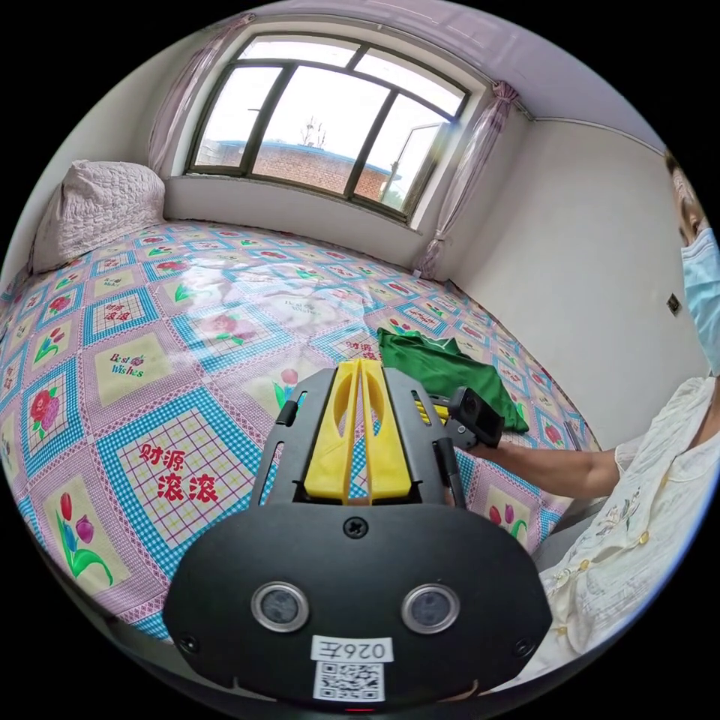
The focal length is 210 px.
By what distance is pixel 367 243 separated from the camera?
194.5 cm

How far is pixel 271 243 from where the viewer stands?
133.0 cm

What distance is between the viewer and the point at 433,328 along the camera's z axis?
112.2 cm

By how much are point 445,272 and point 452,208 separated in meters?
0.786

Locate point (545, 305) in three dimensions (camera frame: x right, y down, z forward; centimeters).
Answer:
(156.6, -52.9, 135.8)

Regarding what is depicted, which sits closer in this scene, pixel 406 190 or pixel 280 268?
pixel 280 268

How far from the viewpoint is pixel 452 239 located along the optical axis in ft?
6.544

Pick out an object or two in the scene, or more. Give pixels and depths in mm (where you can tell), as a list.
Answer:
- large window [322,120]
- quilted pillow [94,209]
- wide bed [188,314]: 530 mm

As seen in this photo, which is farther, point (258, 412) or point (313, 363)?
point (313, 363)

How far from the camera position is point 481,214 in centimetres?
179.1

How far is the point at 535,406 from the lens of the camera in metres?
0.919

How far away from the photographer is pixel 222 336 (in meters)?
0.525

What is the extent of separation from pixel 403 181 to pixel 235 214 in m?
1.785

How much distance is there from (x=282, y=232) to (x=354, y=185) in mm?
900

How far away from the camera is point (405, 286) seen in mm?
1620

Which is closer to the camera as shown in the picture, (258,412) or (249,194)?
(258,412)

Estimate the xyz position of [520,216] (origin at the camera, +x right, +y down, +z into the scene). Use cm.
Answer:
(156.7, -150.0, 142.0)

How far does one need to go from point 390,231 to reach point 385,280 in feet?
2.695
